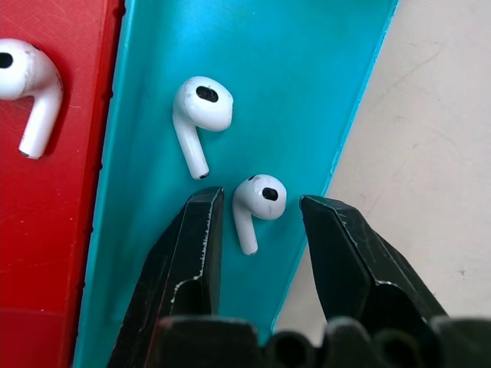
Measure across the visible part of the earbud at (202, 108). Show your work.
True span ~ 2.3 cm
Endpoints: (183, 153), (215, 81)
Apparent span = sqrt((215 - 183)**2 + (153 - 81)**2) = 79 px
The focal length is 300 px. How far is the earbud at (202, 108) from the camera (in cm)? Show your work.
Depth = focal length * true span / apparent span = 300 * 2.3 / 79 = 8.7 cm
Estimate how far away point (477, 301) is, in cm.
14.5
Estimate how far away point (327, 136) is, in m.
0.105
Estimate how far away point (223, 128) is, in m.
0.090
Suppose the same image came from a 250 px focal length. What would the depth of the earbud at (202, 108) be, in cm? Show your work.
Depth = focal length * true span / apparent span = 250 * 2.3 / 79 = 7.3 cm
